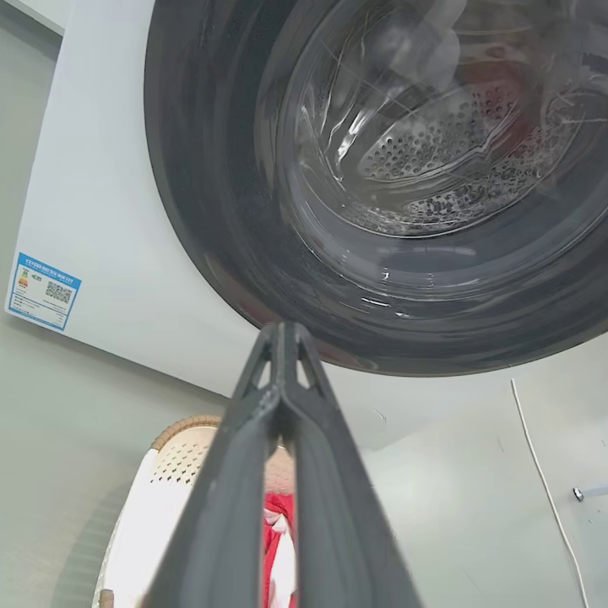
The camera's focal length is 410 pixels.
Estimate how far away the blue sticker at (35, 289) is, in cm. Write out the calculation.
Real span ≈ 7.4 cm
Edge pixels: (14, 281), (73, 304)
Span in pixels = √((73 - 14)² + (304 - 281)²) = 63 px
Distance from the camera = focal length × real span / span in pixels = 410 × 7.4 / 63 = 48.2 cm
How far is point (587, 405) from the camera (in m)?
1.740
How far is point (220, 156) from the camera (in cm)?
33.5
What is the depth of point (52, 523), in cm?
45.4
